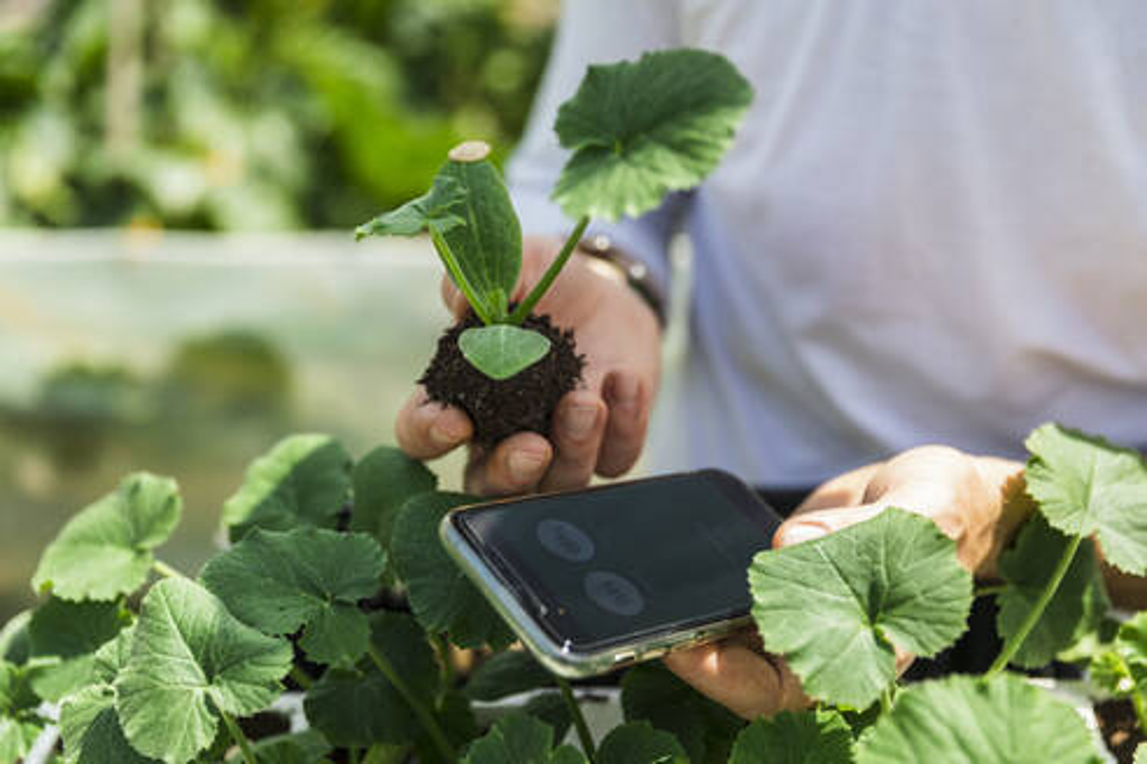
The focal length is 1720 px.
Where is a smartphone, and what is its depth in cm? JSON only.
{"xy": [616, 567], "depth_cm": 63.5}
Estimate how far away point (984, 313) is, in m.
0.875
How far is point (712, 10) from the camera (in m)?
0.892
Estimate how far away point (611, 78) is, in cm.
66.3
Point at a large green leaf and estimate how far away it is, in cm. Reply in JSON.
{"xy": [861, 604], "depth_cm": 57.3}
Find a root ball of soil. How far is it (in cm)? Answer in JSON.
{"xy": [504, 394], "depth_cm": 67.7}
